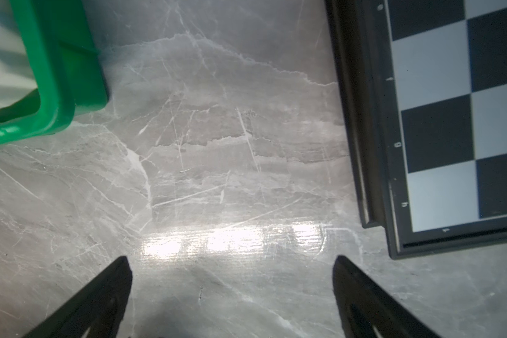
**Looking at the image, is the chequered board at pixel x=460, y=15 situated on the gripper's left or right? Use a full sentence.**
In this image, the chequered board sits on the gripper's right.

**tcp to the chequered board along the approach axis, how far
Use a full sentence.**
Along the tool axis, the chequered board sits beyond the tool tip by 6.2 cm.

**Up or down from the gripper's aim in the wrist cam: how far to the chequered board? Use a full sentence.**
Aligning the fingers with the chequered board, as seen in the wrist camera, takes a vertical move of 9.9 cm up.

